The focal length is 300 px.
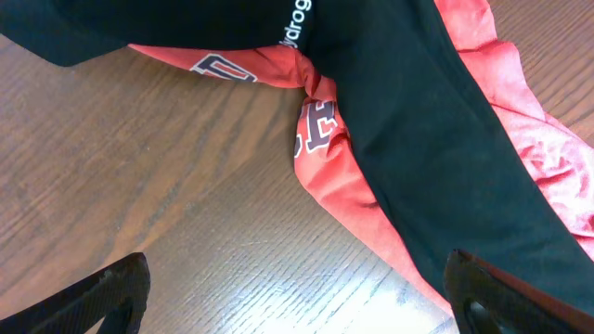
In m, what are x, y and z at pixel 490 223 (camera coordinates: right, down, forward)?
(0.153, 0.045, 0.233)

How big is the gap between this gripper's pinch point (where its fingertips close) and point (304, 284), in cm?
17.0

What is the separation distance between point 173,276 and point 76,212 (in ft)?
0.311

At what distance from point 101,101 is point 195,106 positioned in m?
0.077

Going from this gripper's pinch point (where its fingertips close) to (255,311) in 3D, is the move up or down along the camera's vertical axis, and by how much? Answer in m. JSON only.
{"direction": "down", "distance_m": 0.086}

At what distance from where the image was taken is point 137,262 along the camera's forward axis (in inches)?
3.56

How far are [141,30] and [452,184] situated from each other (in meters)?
0.253

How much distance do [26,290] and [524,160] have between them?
1.387 feet

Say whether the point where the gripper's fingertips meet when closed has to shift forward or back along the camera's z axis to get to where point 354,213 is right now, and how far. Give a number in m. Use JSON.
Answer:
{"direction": "forward", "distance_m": 0.153}

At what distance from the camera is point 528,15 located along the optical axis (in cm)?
26.2

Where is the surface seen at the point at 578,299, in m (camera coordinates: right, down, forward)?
(0.226, 0.106, 0.238)

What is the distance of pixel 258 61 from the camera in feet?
0.783

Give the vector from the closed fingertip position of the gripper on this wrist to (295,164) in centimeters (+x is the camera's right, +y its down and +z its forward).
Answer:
(0.1, -3.6, 14.9)

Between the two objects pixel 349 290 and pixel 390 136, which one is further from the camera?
pixel 349 290

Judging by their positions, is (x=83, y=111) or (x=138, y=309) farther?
(x=83, y=111)

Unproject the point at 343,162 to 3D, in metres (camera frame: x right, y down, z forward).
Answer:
(0.040, -0.002, 0.242)

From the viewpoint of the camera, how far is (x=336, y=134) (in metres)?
0.233

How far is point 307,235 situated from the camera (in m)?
0.252

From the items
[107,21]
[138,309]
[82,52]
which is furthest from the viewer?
[82,52]

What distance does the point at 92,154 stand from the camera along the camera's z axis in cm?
24.5

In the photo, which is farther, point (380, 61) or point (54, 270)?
point (54, 270)

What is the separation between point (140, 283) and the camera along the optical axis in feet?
0.304

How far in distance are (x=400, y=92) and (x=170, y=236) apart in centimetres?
21.4

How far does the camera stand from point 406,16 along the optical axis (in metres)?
0.223

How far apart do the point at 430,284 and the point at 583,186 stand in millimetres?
154

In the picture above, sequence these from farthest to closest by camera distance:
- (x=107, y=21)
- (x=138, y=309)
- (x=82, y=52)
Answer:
(x=82, y=52), (x=107, y=21), (x=138, y=309)

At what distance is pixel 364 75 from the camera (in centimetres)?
21.2
